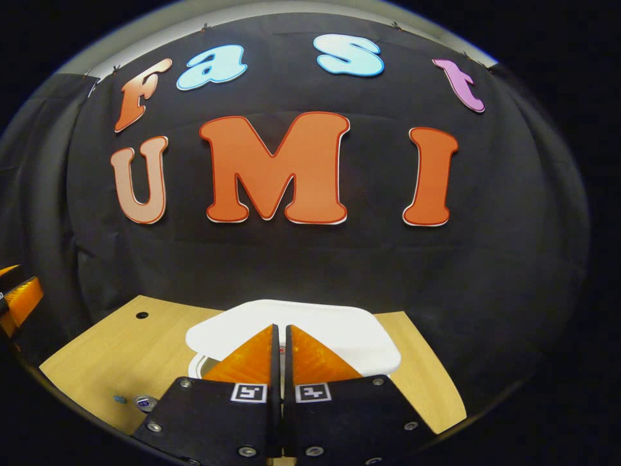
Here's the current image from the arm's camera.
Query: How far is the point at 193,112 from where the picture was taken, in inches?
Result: It's 15.2 in away.
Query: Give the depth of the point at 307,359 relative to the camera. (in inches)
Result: Approximately 3.8 in.
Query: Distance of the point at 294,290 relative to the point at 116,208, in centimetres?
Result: 72.7 cm or so.
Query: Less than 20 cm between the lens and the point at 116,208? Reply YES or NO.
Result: NO
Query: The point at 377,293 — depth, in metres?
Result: It's 0.588 m away.
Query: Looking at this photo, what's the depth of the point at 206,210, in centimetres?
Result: The camera is 48.8 cm from the point at 206,210.
